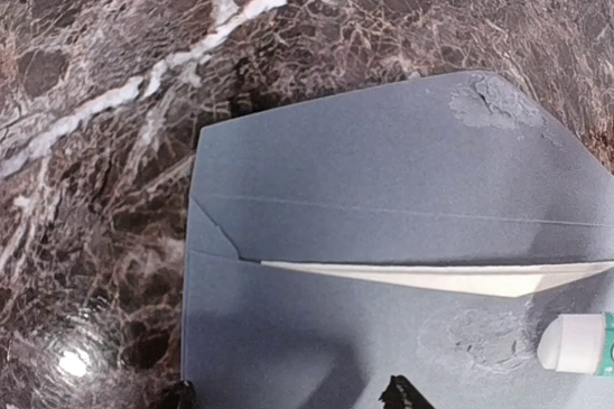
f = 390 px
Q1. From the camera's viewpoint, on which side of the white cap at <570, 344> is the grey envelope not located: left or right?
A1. right

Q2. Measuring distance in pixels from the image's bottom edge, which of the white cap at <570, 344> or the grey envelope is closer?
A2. the white cap

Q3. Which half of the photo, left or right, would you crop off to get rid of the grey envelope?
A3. right

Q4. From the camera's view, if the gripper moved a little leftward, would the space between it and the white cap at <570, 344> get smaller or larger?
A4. larger

